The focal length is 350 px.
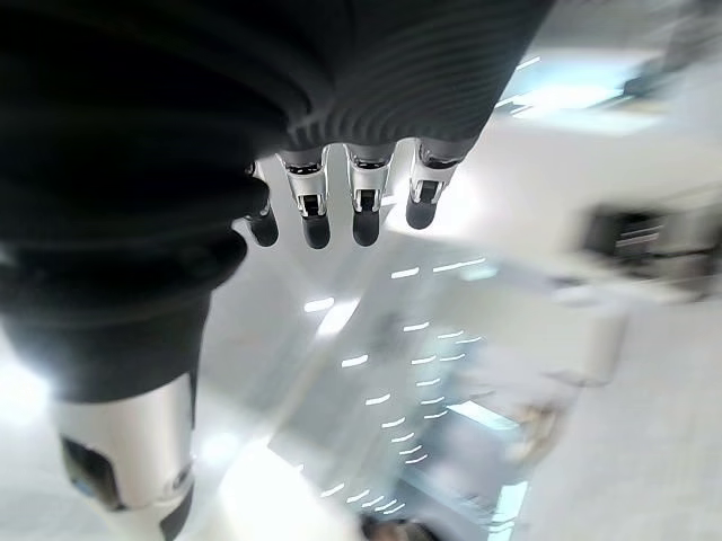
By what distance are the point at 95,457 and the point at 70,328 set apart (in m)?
0.022

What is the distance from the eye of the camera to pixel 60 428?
5.2 cm

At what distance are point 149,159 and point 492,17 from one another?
55 millimetres

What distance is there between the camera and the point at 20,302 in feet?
0.133

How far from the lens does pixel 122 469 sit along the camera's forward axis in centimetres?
5.3

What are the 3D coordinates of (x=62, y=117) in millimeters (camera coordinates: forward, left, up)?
(37, 29, 17)

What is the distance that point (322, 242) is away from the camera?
0.223m

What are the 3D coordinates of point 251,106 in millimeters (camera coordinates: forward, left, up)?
(46, 12, 23)

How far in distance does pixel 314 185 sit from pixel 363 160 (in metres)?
0.024

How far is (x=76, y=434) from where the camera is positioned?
5.0cm

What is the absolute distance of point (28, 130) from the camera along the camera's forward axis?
3.6 cm

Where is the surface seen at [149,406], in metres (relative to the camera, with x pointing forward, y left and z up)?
(0.051, 0.027, -0.017)

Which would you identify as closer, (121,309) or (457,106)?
(121,309)

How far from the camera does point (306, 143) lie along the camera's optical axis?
71 millimetres

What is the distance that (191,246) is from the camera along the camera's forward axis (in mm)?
45

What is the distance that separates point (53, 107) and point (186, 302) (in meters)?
0.025

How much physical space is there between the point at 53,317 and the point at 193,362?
0.062 ft

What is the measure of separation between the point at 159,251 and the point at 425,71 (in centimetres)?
5.0

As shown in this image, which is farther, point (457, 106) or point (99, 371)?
point (457, 106)

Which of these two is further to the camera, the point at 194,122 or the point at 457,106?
the point at 457,106

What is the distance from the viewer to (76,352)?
0.044m
